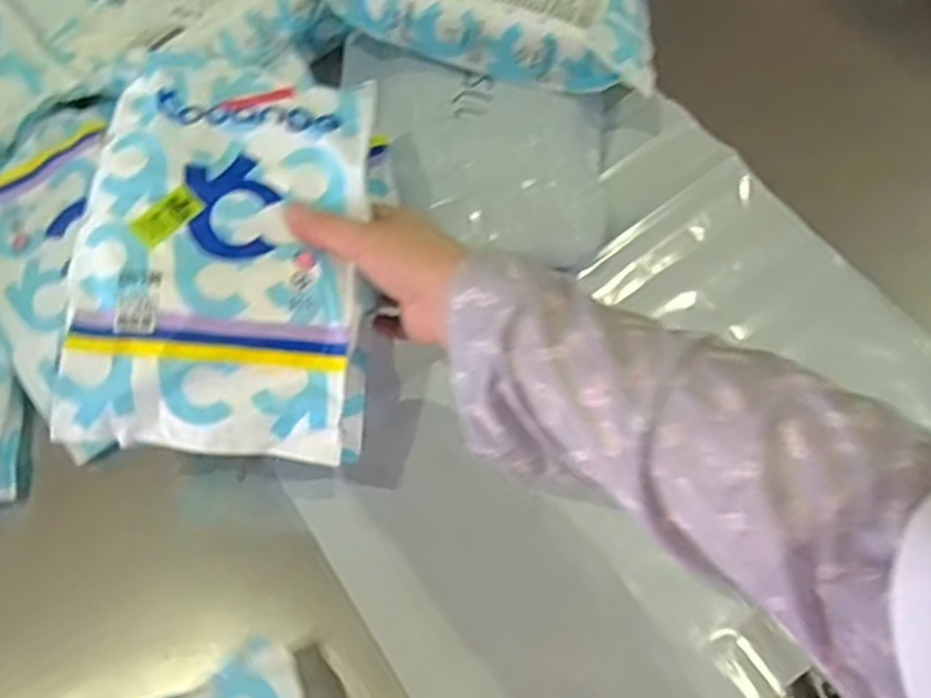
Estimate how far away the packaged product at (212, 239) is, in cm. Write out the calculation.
Edges: (217, 62), (217, 454)
Real span ~ 24.2 cm
Apparent span = 454 - 62 = 392 px
Focal length ~ 820 px
Depth = focal length * real span / apparent span = 820 * 24.2 / 392 = 50.6 cm
